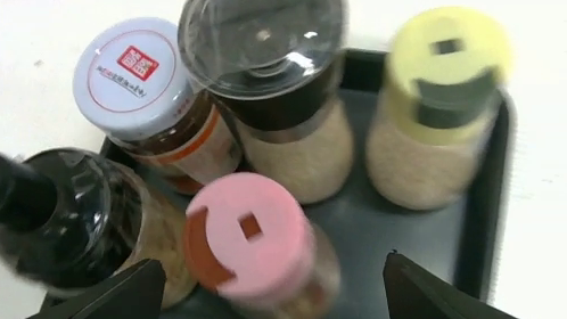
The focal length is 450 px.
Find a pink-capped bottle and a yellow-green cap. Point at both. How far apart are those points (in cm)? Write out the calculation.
Pink-capped bottle: pixel (254, 250), depth ≈ 16.0 cm
Yellow-green cap: pixel (449, 59), depth ≈ 17.1 cm
Gap across the image ≈ 10.3 cm
Depth gap = 17.1 - 16.0 = 1.1 cm
Total distance = sqrt(gap across the image^2 + depth gap^2) = sqrt(10.3^2 + 1.1^2) = 10.4 cm
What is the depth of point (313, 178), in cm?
23.9
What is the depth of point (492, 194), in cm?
24.2
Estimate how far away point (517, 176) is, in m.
0.26
